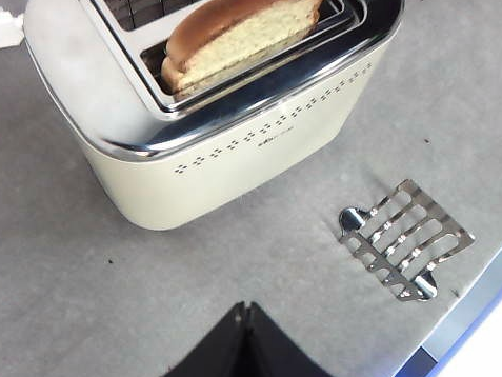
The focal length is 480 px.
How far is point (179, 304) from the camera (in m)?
0.437
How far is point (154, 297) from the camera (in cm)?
43.7
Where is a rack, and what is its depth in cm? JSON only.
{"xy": [406, 238], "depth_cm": 47.6}
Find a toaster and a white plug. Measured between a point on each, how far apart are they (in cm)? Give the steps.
Toaster: at (218, 95), depth ≈ 29.8 cm
White plug: at (2, 26), depth ≈ 48.4 cm
Gap across the image ≈ 25.6 cm
Depth gap = 48.4 - 29.8 = 18.6 cm
Total distance = √(gap across the image² + depth gap²) = √(25.6² + 18.6²) = 31.6 cm
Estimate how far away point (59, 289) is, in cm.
43.1
